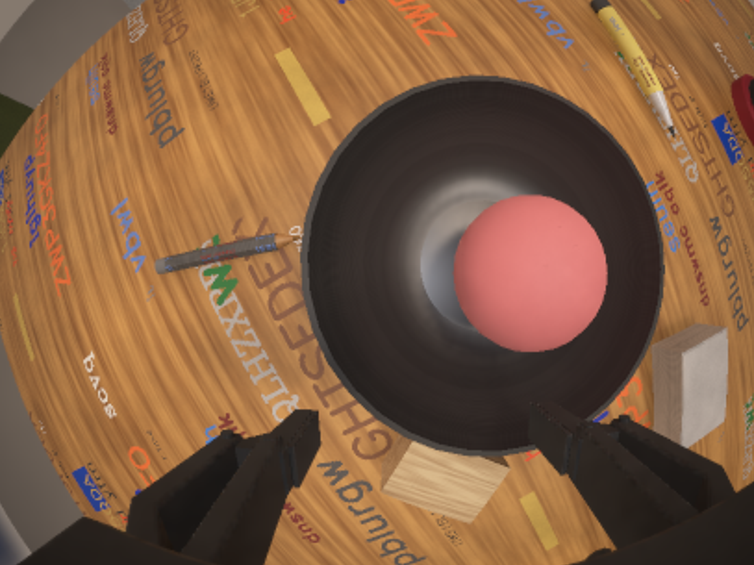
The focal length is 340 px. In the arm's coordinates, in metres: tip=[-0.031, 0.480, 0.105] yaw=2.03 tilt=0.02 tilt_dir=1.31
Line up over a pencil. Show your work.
Pencil: pixel (223, 252)
Spot straight below the gripper: (423, 412)
Error right in the image: about -0.103 m
Error up in the image: about 0.076 m
Image right, in the arm's axes = (cos(yaw), sin(yaw)) = (cos(2.03), sin(2.03)) = (-0.443, 0.896)
Image up, in the arm's axes = (-sin(yaw), cos(yaw)) = (-0.896, -0.443)
Move = error right * image right + error up * image up = -0.103 * (-0.443, 0.896) + 0.076 * (-0.896, -0.443) = (-0.022, -0.126) m
Target = tip + move = (-0.031, 0.480) + (-0.022, -0.126) = (-0.053, 0.354) m
Distance to move = sqrt((-0.022)^2 + (-0.126)^2) = 0.128 m
Lined up already (within 0.02 m)? 0.128 >= 0.02, so no
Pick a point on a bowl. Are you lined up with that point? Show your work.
Bowl: pixel (410, 238)
Spot straight below the gripper: (423, 412)
Error right in the image: about -0.004 m
Error up in the image: about 0.080 m
Image right, in the arm's axes = (cos(yaw), sin(yaw)) = (cos(2.03), sin(2.03)) = (-0.443, 0.896)
Image up, in the arm's axes = (-sin(yaw), cos(yaw)) = (-0.896, -0.443)
Move = error right * image right + error up * image up = -0.004 * (-0.443, 0.896) + 0.080 * (-0.896, -0.443) = (-0.070, -0.039) m
Target = tip + move = (-0.031, 0.480) + (-0.070, -0.039) = (-0.101, 0.441) m
Distance to move = sqrt((-0.070)^2 + (-0.039)^2) = 0.080 m
Lined up (within 0.02 m)? 0.080 >= 0.02, so no
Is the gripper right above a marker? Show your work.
Marker: pixel (634, 58)
Spot straight below the gripper: (423, 412)
Error right in the image: about 0.163 m
Error up in the image: about 0.219 m
Image right, in the arm's axes = (cos(yaw), sin(yaw)) = (cos(2.03), sin(2.03)) = (-0.443, 0.896)
Image up, in the arm's axes = (-sin(yaw), cos(yaw)) = (-0.896, -0.443)
Move = error right * image right + error up * image up = 0.163 * (-0.443, 0.896) + 0.219 * (-0.896, -0.443) = (-0.268, 0.049) m
Target = tip + move = (-0.031, 0.480) + (-0.268, 0.049) = (-0.299, 0.529) m
Distance to move = sqrt((-0.268)^2 + 0.049^2) = 0.272 m
Lined up (within 0.02 m)? 0.272 >= 0.02, so no
